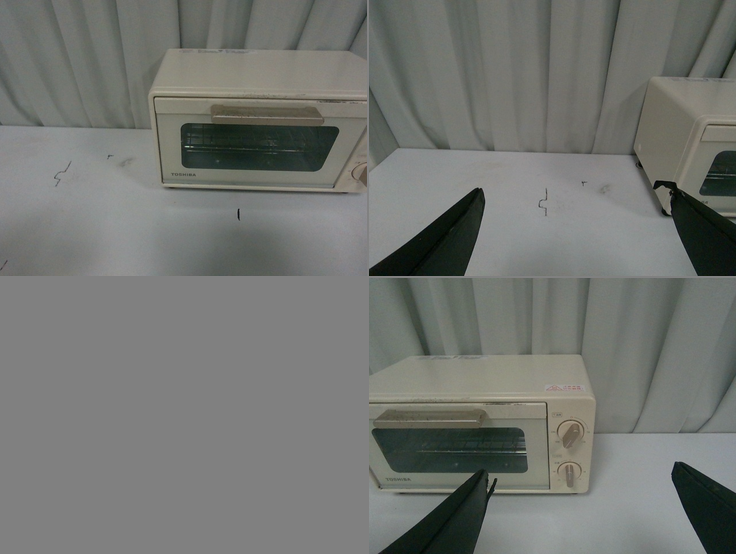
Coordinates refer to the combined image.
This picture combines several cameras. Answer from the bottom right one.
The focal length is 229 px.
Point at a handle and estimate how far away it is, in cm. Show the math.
Pixel: (429, 417)
Edge pixels: (376, 418), (483, 418)
Size in pixels = 483 − 376 = 107 px
Physical size ≈ 13.3 cm
Distance from the camera = focal length × physical size / size in pixels = 229 × 13.3 / 107 = 28.5 cm
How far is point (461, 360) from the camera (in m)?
0.433
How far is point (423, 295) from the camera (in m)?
0.411
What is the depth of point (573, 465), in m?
0.346
